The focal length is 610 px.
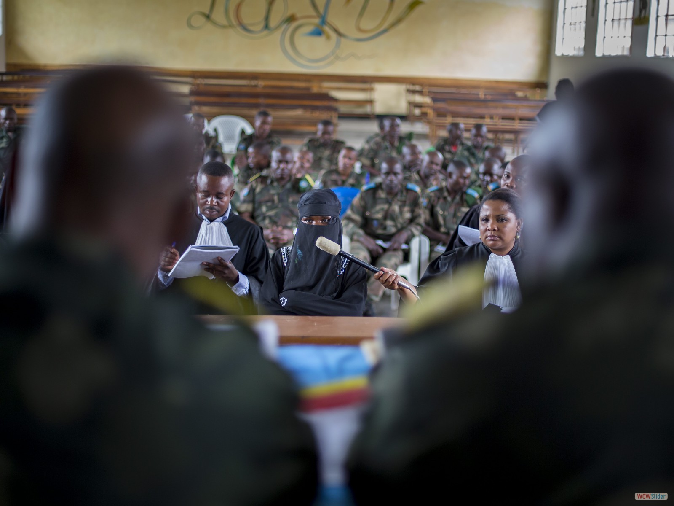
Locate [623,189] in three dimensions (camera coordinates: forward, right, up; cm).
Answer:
(87, 41, 9)

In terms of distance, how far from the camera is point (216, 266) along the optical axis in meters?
3.04

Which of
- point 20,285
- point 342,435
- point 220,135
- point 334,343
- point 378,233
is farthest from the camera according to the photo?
point 220,135

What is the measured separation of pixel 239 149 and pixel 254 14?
6805mm

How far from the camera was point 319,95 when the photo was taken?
40.9 ft

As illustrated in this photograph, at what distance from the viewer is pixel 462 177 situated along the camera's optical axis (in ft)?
20.1

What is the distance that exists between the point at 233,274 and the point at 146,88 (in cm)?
227

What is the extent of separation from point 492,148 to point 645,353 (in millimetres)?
7146

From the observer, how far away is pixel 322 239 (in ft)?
8.46

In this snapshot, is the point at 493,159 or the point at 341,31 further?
the point at 341,31

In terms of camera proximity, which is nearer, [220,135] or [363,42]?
[220,135]

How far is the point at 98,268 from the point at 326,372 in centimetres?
71

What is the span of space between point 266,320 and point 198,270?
793mm

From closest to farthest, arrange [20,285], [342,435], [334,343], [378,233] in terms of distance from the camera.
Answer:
[20,285] < [342,435] < [334,343] < [378,233]

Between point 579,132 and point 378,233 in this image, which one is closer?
point 579,132

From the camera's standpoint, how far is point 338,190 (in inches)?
243

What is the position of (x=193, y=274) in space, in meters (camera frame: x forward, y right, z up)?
(2.92, -0.69, -0.10)

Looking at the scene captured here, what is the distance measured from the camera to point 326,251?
261cm

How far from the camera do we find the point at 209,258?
9.24ft

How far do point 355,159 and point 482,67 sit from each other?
815 cm

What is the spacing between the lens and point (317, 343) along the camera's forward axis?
2033mm

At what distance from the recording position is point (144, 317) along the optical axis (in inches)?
33.6

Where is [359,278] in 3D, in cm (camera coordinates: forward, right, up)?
(354, 13, -15)
